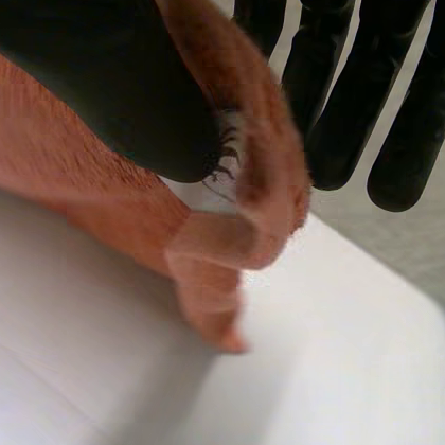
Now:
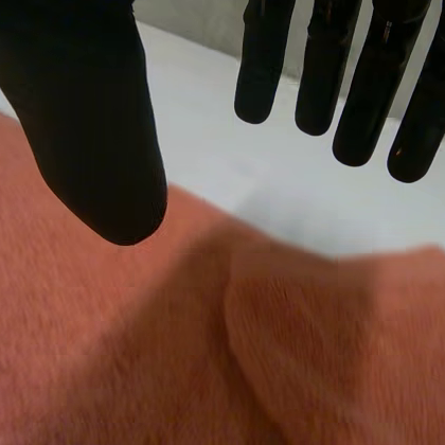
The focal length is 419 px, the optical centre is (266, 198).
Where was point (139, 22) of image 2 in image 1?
hidden
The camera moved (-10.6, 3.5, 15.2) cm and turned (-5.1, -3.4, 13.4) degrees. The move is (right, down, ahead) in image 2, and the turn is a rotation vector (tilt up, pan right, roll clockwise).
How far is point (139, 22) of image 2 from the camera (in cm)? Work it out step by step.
Match in image 1: hidden, so can't triangulate
Depth ≈ 65.9 cm
